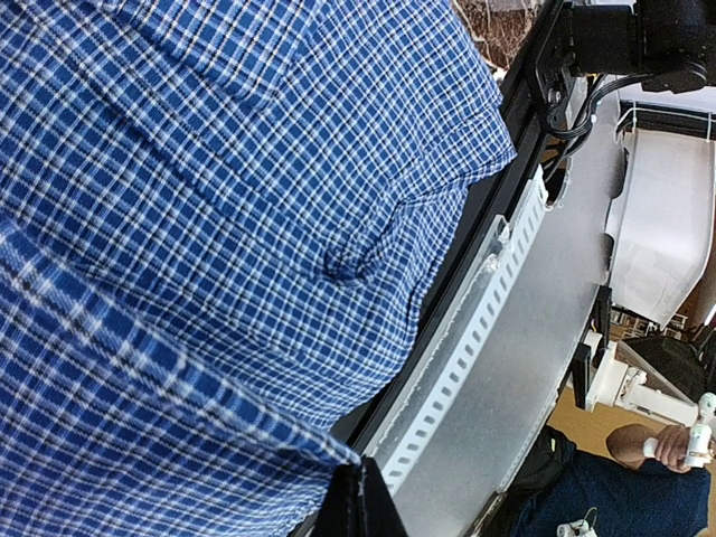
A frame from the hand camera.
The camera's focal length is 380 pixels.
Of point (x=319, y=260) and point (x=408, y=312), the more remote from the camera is point (x=408, y=312).
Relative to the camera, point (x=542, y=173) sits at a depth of 10.8 inches.
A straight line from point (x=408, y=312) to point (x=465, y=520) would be 16.0 inches long.
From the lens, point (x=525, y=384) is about 14.8 inches away.
